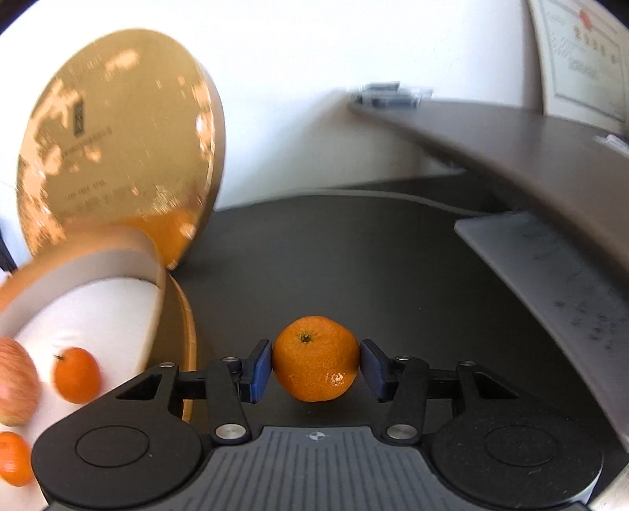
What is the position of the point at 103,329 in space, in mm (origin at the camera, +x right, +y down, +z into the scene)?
(-201, 50, 217)

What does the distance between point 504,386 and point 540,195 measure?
0.232 ft

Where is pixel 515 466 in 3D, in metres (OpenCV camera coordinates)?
(0.039, 0.038, 0.039)

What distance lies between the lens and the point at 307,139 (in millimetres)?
378

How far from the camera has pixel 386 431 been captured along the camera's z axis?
58mm

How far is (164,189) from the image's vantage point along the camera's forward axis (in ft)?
0.843

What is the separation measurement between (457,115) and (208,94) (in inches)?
9.38

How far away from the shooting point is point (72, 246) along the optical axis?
0.248 m

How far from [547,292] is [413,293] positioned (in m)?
0.132

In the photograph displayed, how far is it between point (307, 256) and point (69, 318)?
28.0cm

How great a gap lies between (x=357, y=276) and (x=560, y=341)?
188 millimetres

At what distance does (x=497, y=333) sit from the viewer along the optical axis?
7.45 inches

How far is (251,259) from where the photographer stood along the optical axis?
0.304 m

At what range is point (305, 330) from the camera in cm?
13.3

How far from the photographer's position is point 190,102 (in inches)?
9.07

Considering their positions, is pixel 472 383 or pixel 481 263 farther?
pixel 481 263

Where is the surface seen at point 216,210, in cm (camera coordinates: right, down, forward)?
(-15.5, -10.1, 42.0)

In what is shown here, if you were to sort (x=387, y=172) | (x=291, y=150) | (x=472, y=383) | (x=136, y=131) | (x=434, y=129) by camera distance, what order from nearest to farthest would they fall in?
(x=472, y=383)
(x=434, y=129)
(x=136, y=131)
(x=291, y=150)
(x=387, y=172)

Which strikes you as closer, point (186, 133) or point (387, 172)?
point (186, 133)

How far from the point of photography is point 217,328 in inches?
9.15

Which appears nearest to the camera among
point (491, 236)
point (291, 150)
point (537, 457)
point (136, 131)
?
point (537, 457)

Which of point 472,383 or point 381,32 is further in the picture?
point 381,32

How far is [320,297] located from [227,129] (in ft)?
0.901
